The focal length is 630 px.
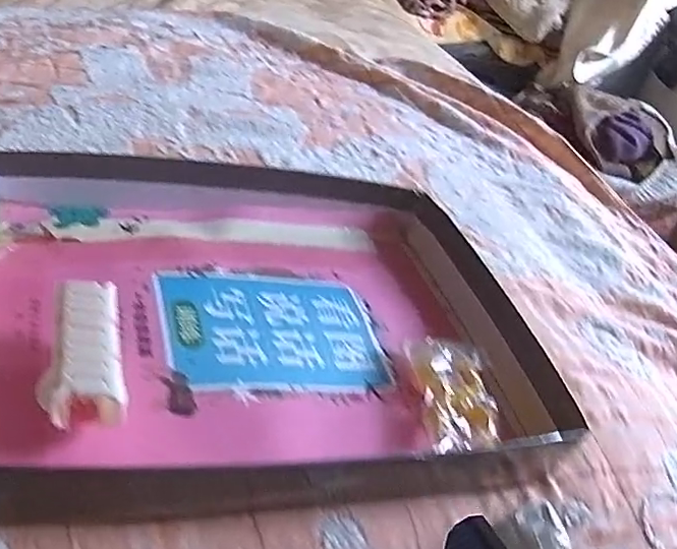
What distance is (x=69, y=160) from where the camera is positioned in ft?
1.165

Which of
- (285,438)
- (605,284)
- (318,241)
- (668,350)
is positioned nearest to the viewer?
(285,438)

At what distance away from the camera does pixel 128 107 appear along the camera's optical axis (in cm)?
49.7

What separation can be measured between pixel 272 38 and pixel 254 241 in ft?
1.575

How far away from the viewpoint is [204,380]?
28.9cm

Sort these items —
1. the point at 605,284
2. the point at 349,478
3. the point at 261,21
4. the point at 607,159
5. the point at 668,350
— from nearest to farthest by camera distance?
the point at 349,478, the point at 668,350, the point at 605,284, the point at 261,21, the point at 607,159

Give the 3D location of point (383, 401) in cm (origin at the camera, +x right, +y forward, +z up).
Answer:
(2.4, 32.5, -6.5)

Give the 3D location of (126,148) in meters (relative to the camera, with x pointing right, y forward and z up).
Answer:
(-0.155, 0.448, 0.098)

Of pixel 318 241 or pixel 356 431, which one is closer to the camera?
pixel 356 431

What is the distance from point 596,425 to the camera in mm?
371

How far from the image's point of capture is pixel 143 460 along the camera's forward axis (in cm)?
24.5

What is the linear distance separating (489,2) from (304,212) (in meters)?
1.560

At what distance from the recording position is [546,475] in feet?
1.058

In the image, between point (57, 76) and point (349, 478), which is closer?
point (349, 478)

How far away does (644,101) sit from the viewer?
190.1cm

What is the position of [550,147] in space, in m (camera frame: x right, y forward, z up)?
(0.283, 0.786, 0.170)

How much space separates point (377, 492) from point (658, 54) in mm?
2057

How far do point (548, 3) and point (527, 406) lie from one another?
1.657 metres

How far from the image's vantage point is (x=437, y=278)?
17.23 inches

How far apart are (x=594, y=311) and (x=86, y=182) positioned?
1.298ft

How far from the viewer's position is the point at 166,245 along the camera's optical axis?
0.365 meters

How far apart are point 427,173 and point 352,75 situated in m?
0.241

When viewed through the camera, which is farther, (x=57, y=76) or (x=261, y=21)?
(x=261, y=21)
